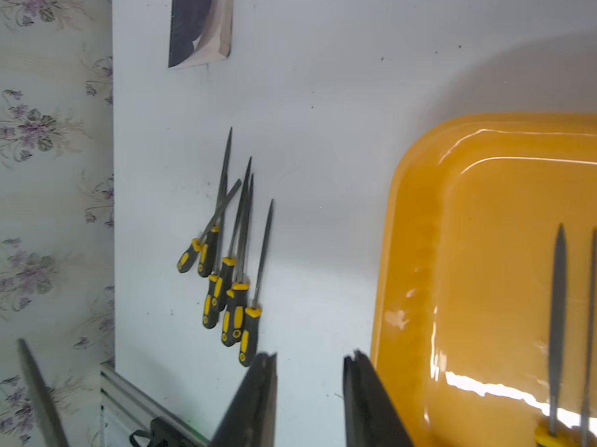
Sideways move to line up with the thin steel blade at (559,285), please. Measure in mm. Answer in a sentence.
To line the gripper up with the thin steel blade at (559,285), it needs to move 155 millimeters to the right.
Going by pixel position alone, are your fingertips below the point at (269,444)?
No.
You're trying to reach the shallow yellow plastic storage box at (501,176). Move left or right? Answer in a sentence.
To bring the tool in line with the shallow yellow plastic storage box at (501,176), nudge it right.
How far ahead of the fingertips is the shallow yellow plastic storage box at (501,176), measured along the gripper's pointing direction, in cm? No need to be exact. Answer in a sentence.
Only counting the approach direction, the shallow yellow plastic storage box at (501,176) is forward of the fingertip plane by 15 centimeters.
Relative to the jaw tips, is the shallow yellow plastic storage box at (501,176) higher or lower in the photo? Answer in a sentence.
In the photo, the shallow yellow plastic storage box at (501,176) appears higher than the jaw tips.
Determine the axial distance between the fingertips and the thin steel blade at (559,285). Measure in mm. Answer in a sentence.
Only counting the approach direction, the thin steel blade at (559,285) is forward of the fingertip plane by 99 millimeters.
